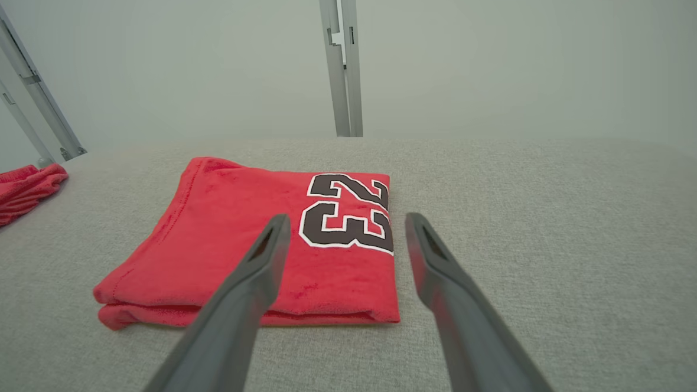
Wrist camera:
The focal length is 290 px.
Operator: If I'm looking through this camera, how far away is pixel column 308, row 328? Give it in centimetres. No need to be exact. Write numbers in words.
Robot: Twenty centimetres
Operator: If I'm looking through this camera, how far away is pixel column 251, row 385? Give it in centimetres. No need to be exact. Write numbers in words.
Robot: Eighteen centimetres
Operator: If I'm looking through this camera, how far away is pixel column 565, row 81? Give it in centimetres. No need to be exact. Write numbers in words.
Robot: Sixty-three centimetres
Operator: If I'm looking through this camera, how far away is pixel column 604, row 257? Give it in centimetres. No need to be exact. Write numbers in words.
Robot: Twenty-three centimetres
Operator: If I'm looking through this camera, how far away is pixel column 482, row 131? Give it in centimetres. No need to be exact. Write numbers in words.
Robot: Seventy-three centimetres
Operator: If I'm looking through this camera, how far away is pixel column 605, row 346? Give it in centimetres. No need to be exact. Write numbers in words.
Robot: Seventeen centimetres
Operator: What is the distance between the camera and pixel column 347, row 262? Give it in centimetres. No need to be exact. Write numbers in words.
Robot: Twenty-one centimetres
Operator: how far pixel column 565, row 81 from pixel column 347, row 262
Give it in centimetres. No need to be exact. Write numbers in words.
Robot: Seventy centimetres
